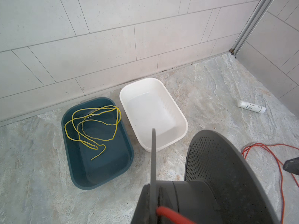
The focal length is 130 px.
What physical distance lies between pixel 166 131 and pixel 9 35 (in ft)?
1.549

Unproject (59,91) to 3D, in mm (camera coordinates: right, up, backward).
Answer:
(-331, 71, -471)

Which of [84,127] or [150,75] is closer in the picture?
[84,127]

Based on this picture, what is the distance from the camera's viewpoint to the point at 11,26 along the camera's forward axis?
0.302 m

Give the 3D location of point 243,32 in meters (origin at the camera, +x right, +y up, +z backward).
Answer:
(0.465, 0.365, -0.630)

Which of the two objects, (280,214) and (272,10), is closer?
(280,214)

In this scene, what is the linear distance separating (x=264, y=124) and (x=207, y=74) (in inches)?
11.54

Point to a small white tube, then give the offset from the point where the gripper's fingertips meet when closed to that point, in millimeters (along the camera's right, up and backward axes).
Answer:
[251, 106], offset (393, 74, -387)

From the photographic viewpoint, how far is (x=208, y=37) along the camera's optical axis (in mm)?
576

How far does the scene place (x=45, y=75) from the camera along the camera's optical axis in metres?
0.412

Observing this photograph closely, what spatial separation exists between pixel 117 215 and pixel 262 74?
0.829 m

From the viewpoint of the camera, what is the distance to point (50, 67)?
400 millimetres

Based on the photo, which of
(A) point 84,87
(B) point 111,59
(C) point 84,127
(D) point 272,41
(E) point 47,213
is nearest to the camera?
(E) point 47,213

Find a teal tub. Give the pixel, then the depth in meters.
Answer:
(98, 175), 0.361 meters

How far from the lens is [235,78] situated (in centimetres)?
58.1

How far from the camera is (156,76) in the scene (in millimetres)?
570

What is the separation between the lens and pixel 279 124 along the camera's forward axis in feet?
1.538

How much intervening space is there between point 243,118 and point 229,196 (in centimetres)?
48.8

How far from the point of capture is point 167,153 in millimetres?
402
